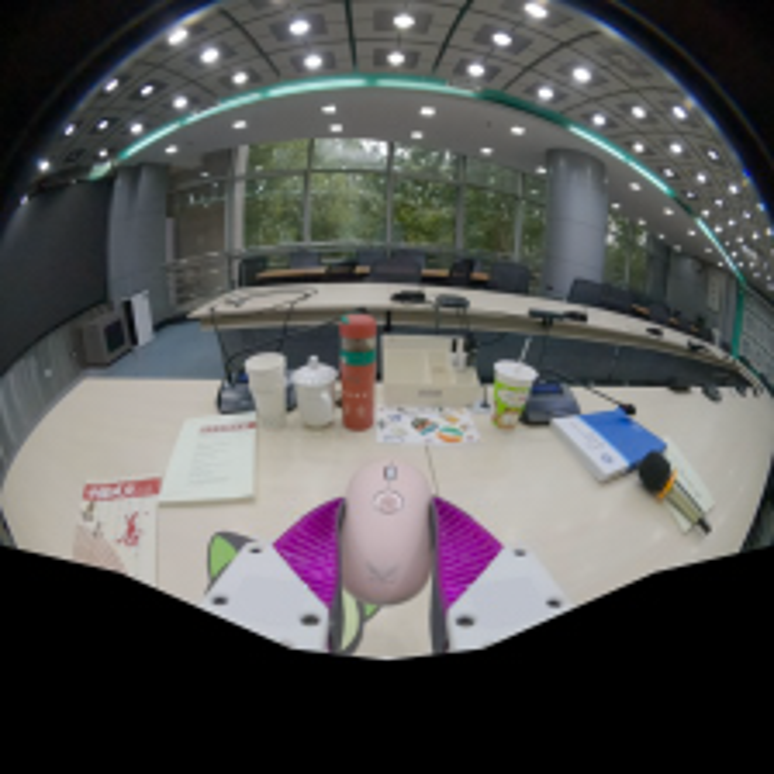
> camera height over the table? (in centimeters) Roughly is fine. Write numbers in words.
Thirty-six centimetres
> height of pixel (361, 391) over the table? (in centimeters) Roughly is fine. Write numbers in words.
Nine centimetres
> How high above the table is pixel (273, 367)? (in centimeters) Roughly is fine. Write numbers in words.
Thirteen centimetres
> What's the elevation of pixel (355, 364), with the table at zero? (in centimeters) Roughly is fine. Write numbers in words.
Fourteen centimetres
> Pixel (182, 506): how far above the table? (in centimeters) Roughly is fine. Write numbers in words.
Zero centimetres
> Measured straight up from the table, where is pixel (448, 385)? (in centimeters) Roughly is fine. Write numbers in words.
Five centimetres
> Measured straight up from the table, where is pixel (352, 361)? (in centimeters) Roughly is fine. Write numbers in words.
Fifteen centimetres
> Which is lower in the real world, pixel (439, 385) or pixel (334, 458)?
Pixel (334, 458)
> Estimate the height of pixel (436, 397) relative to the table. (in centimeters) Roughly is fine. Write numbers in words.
Two centimetres
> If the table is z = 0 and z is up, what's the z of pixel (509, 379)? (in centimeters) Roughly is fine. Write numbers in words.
Twelve centimetres
